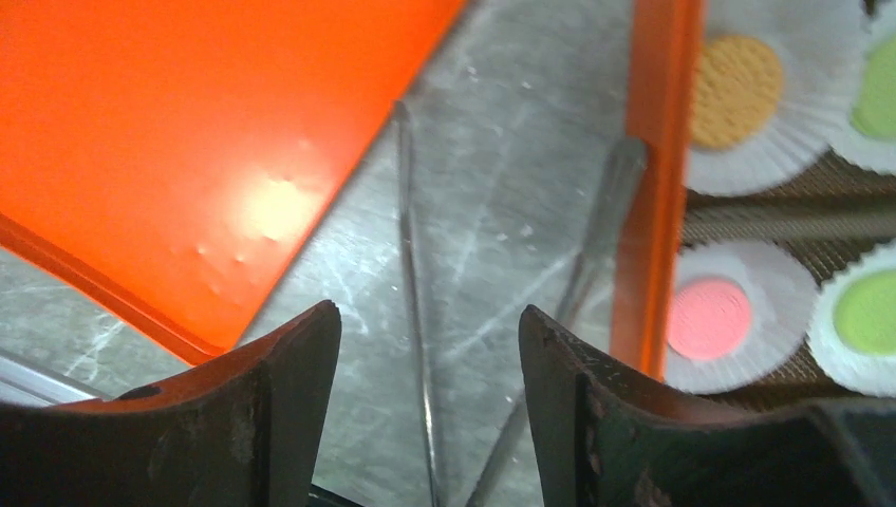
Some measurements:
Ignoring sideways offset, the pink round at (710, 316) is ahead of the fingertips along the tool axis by 4.4 cm.
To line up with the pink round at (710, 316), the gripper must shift right.
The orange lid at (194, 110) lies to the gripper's left.
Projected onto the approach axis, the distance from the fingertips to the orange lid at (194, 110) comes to 11.7 cm.
